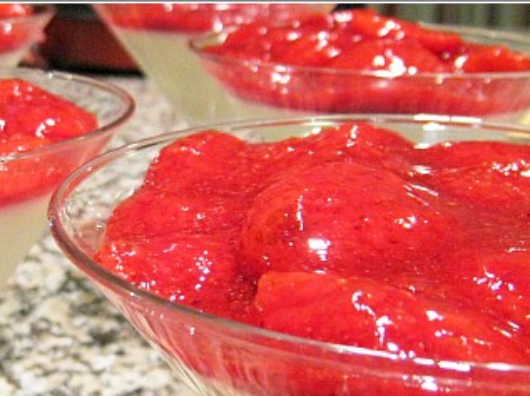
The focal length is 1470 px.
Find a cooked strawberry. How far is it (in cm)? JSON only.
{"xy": [343, 223], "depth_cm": 25.6}
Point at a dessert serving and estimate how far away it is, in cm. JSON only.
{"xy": [378, 69], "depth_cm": 41.2}
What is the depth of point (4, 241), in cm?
34.6
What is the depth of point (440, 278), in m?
0.25
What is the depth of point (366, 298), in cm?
23.3
